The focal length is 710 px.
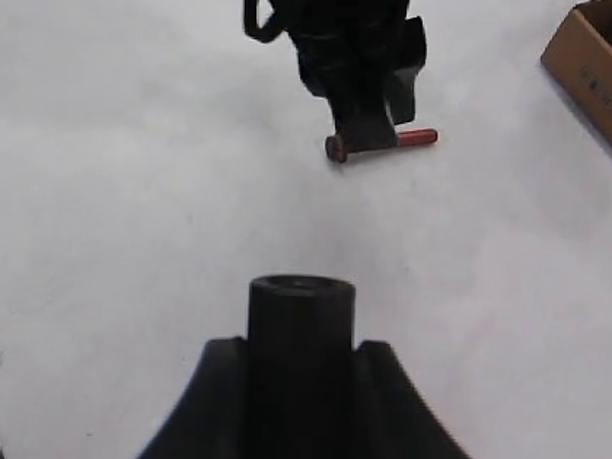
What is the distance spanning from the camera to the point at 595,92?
474 millimetres

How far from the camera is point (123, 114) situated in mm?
448

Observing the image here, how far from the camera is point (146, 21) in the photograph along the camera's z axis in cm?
48.3

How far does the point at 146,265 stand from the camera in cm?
40.7

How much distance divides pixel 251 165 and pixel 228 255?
6.2cm

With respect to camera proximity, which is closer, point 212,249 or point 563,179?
point 212,249

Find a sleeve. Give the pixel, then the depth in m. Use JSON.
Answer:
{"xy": [300, 414], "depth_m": 0.107}

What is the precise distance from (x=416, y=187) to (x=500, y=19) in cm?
16.3

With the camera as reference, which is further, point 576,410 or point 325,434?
point 576,410

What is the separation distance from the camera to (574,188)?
1.516ft

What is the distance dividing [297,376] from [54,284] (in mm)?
320

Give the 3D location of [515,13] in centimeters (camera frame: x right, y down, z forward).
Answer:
(15.4, -15.9, 52.2)

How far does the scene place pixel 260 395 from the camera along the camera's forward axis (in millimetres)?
109

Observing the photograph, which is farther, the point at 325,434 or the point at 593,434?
the point at 593,434

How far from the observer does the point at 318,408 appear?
4.25 inches

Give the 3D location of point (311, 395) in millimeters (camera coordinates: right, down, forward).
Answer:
(1, 24, 108)

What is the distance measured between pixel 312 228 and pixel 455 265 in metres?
0.087

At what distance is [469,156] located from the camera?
0.464 meters
